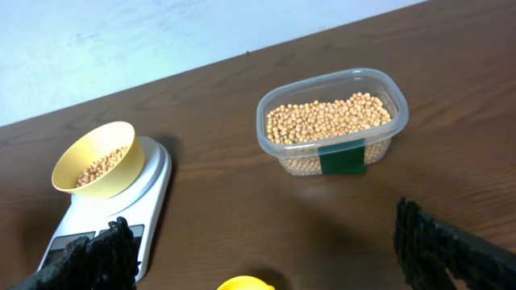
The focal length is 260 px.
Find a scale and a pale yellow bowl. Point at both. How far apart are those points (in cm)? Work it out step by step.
Scale: at (135, 205), depth ~ 34.4 cm
Pale yellow bowl: at (114, 135), depth ~ 39.1 cm
Difference in the image plane ~ 10.7 cm
Depth difference = 39.1 - 34.4 = 4.7 cm
Straight-line distance = sqrt(difference in the image plane**2 + depth difference**2) = sqrt(10.7**2 + 4.7**2) = 11.7 cm
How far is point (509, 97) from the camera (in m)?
0.318
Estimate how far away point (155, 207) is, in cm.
33.6
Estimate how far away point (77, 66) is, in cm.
62.7
